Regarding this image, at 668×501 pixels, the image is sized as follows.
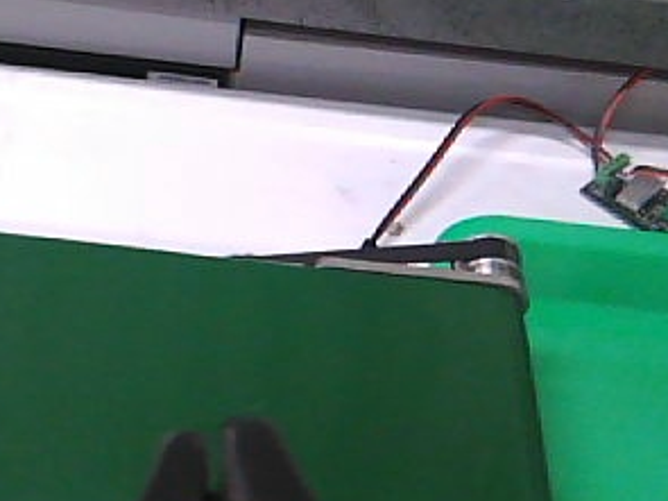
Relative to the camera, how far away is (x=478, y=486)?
36.3cm

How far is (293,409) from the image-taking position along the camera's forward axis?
14.61 inches

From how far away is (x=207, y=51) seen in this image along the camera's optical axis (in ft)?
1.904

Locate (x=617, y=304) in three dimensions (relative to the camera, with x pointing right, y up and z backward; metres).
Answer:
(0.125, -0.024, -0.516)

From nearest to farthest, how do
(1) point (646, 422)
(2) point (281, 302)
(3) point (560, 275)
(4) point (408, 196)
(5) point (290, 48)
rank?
(2) point (281, 302) < (1) point (646, 422) < (3) point (560, 275) < (4) point (408, 196) < (5) point (290, 48)

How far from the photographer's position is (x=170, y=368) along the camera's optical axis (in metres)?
0.374

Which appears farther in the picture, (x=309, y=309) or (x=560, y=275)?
(x=560, y=275)

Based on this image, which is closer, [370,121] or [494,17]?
[494,17]

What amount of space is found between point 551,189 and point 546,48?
7.0 centimetres

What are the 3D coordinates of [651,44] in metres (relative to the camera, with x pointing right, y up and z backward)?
(0.150, 0.099, -0.552)

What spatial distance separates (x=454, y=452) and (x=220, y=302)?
0.095 meters

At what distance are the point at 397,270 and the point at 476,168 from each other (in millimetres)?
167

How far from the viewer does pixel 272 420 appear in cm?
36.7

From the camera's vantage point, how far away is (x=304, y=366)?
1.261 feet

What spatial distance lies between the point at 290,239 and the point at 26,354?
179 millimetres

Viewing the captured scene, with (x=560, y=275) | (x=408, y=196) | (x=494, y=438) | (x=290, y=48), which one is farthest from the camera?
(x=290, y=48)

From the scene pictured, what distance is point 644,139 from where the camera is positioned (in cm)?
61.1

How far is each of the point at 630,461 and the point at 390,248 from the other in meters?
0.126

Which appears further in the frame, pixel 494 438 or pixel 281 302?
pixel 281 302

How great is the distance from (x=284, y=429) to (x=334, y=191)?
0.663ft

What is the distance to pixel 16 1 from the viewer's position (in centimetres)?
55.2

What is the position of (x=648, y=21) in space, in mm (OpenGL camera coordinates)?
(146, 108, -542)

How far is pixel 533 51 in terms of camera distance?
1.822ft
